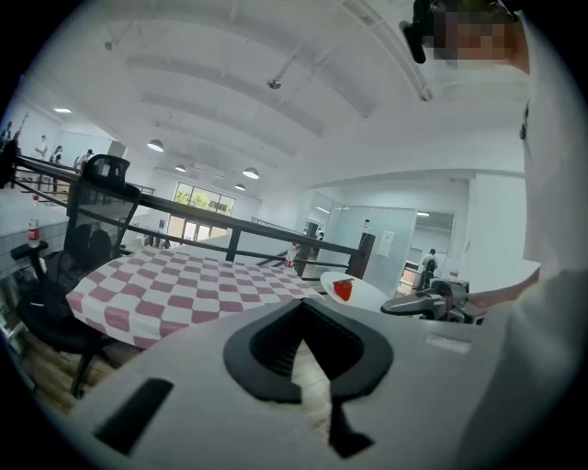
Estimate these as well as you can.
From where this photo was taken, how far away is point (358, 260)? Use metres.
About 1.959 m.
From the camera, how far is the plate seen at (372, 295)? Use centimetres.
About 27.4 cm.
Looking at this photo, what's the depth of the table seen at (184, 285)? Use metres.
About 0.486 m.
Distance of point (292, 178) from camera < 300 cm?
No.
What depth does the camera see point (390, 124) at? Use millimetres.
About 1826 mm.
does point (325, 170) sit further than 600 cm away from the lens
No.
